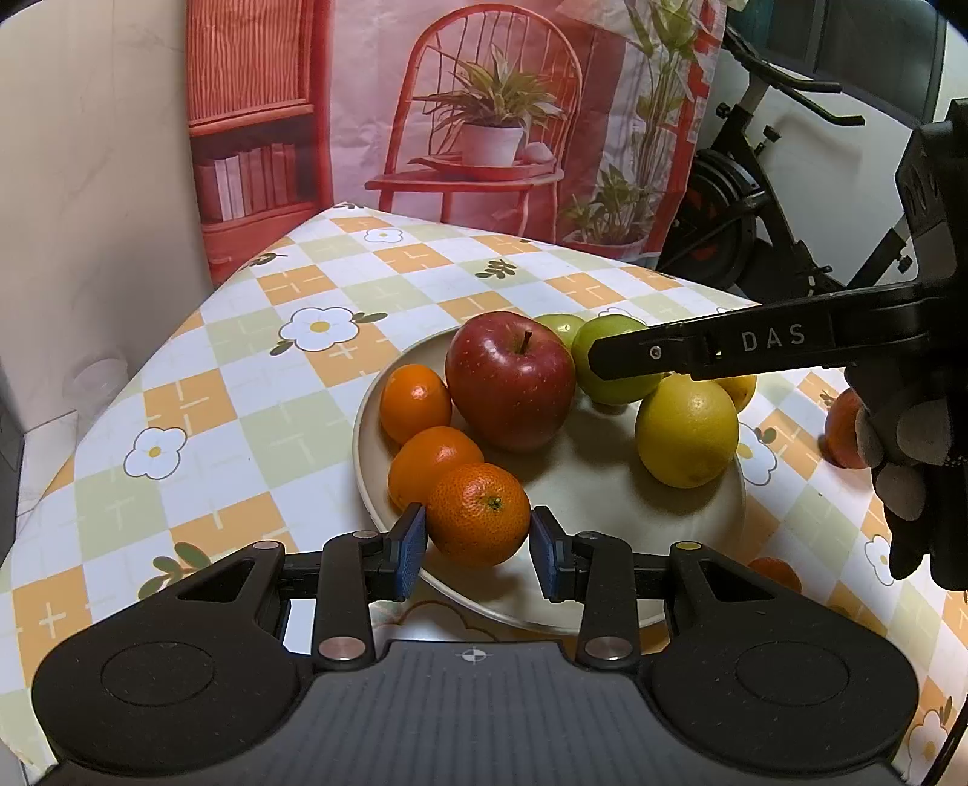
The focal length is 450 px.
Q: For the fat yellow lemon at column 687, row 427 to have a larger x coordinate than the orange at column 478, row 508, which way must the x-axis increase across the image: left or right?
A: right
Q: If the image were rotated 180 degrees, which side of the orange at column 478, row 508 would the fat yellow lemon at column 687, row 427 be on, left or right?
A: left
